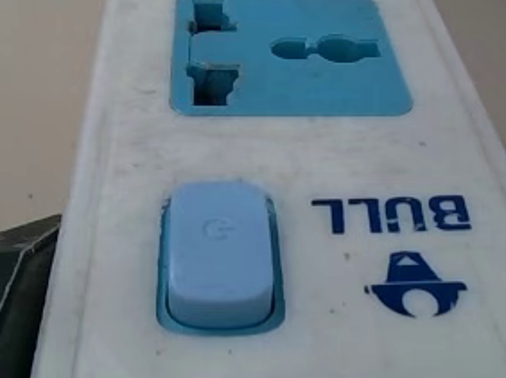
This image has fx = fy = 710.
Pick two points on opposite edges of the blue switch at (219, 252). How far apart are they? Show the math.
Real size ≈ 1.6 cm
Edges: (219, 181), (219, 334)
Size in the image = 334 − 181 = 153 px
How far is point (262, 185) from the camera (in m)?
0.078
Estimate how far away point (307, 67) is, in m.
0.096
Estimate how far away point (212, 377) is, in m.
0.063
